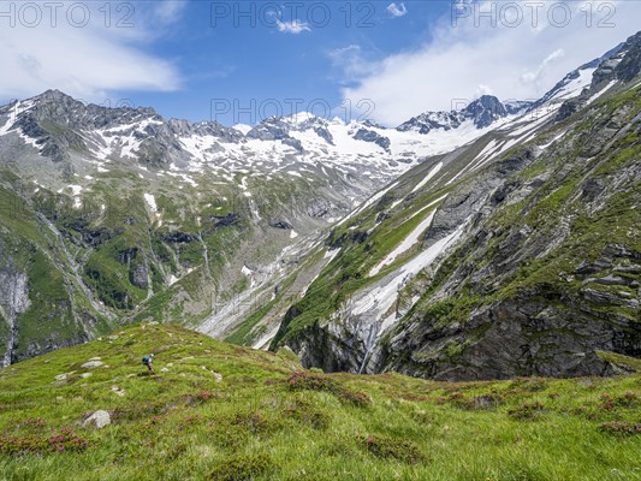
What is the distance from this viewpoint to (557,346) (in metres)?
30.1

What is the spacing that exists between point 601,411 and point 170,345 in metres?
43.1

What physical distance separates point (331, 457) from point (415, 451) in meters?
1.99

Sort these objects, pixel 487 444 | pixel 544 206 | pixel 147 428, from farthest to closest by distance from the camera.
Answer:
pixel 544 206 → pixel 147 428 → pixel 487 444

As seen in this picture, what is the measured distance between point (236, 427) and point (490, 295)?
38852 mm

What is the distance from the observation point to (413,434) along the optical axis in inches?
377

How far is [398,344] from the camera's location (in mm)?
52640

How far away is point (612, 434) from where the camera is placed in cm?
756

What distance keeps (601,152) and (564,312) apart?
138ft

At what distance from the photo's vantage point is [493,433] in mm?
9091

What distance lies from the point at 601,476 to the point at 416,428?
498 cm

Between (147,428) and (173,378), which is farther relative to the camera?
(173,378)

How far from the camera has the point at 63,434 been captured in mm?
8809

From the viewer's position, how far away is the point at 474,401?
50.2 feet

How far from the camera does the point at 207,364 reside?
28.6 m

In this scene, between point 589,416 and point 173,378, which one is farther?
point 173,378

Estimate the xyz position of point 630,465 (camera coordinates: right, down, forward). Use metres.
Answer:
(5.17, 3.76, 5.76)

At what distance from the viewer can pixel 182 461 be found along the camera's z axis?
7082mm

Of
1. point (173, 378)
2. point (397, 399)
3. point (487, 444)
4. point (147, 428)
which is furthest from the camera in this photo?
point (173, 378)

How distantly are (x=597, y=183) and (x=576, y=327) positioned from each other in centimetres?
2399

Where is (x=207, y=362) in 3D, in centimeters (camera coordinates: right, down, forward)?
(-929, 1008, 2937)

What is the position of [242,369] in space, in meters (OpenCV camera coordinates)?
(-6.17, 10.27, 28.18)

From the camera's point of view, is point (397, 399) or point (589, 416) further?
point (397, 399)
